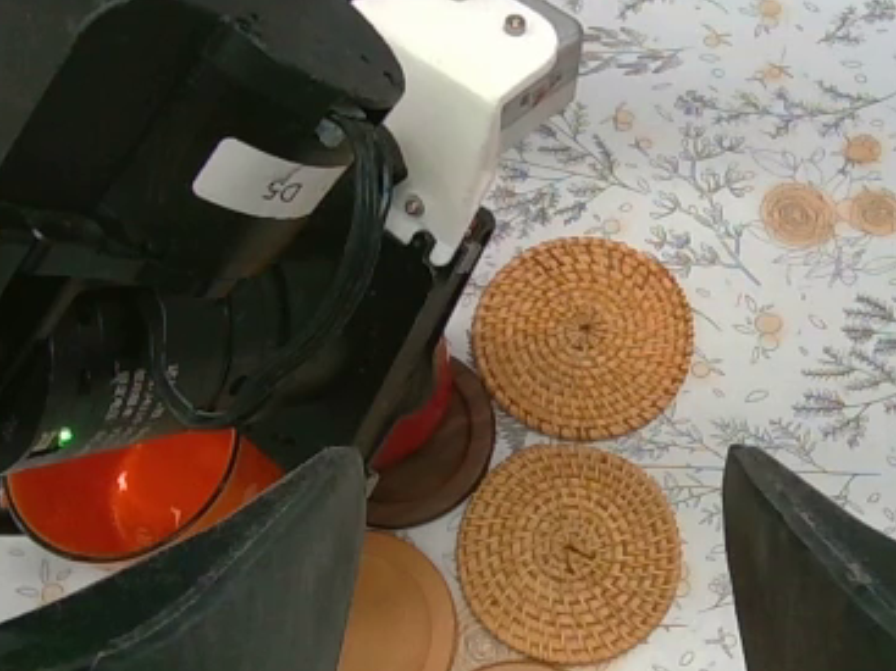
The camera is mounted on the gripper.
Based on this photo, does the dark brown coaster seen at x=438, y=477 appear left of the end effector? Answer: yes
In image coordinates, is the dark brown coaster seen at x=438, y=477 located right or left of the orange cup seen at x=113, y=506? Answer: right
